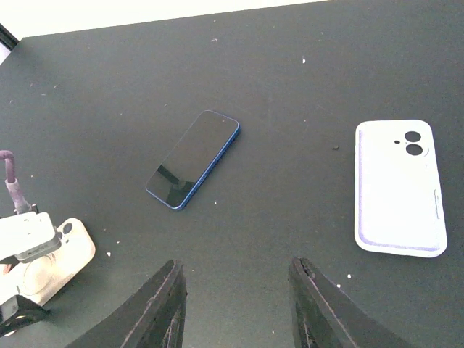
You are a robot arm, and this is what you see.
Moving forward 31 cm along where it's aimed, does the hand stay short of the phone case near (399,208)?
No.

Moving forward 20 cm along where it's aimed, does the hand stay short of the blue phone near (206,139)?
Yes.

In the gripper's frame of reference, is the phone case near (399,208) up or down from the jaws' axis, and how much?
Shift 8.2 cm down.

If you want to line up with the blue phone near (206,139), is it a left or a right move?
Left, as far as I can tell.

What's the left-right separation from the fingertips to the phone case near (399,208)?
Approximately 16.4 cm to the right.

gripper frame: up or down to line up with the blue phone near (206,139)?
Move down.

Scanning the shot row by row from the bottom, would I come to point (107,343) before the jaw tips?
Yes.

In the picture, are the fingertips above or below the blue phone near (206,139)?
The fingertips appear below the blue phone near (206,139) in the picture.

